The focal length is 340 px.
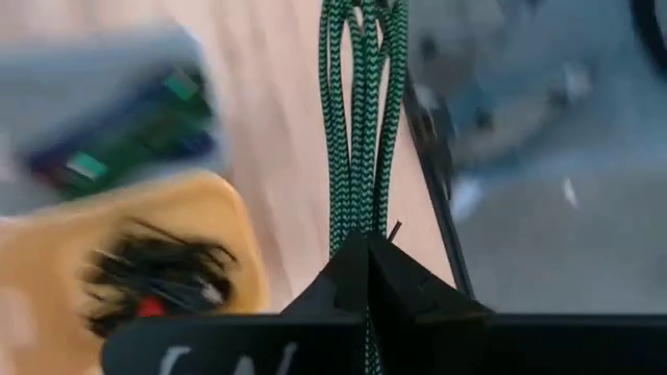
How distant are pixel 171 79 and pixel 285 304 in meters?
0.273

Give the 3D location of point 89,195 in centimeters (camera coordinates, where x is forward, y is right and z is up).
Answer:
(33.5, -24.8, -0.5)

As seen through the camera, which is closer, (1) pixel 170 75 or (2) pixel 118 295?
(2) pixel 118 295

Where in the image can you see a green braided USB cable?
(360,125)

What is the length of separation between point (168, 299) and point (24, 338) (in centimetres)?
10.9

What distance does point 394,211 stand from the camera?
0.407 metres

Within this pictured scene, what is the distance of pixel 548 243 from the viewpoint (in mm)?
1274

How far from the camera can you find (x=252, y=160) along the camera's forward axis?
374mm

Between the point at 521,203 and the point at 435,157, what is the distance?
3.281 feet

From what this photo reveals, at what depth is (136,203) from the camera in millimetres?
333

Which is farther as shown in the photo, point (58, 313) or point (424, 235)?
point (424, 235)

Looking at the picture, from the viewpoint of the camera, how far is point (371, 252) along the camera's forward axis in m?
0.088

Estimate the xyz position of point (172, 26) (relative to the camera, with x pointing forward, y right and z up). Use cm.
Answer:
(36.4, -17.8, 17.8)

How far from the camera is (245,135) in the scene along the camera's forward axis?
373 millimetres

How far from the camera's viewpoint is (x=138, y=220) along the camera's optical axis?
0.337 m

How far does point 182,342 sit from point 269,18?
416 mm

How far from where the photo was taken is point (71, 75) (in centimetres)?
33.5
